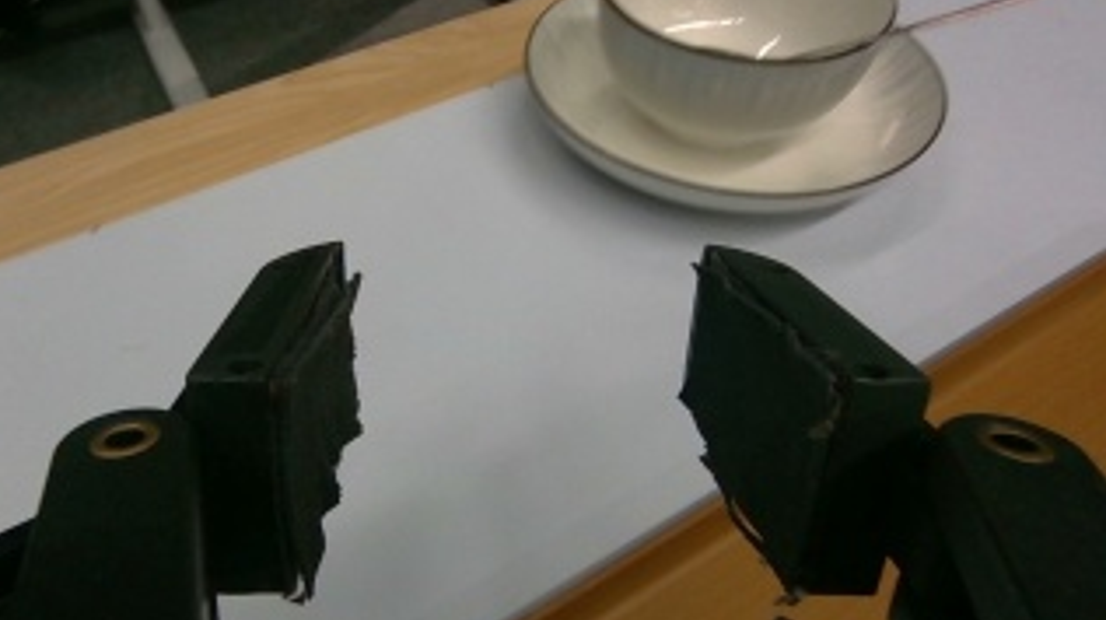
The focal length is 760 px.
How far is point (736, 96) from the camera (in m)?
0.283
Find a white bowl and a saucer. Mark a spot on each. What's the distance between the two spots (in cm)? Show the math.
White bowl: pixel (747, 8), depth ≈ 34.8 cm
Saucer: pixel (834, 159), depth ≈ 32.5 cm
Difference in the image plane ≈ 7.8 cm
Depth difference = 34.8 − 32.5 = 2.3 cm
Straight-line distance = √(difference in the image plane² + depth difference²) = √(7.8² + 2.3²) = 8.1 cm
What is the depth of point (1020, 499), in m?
0.062
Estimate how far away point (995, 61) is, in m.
0.389
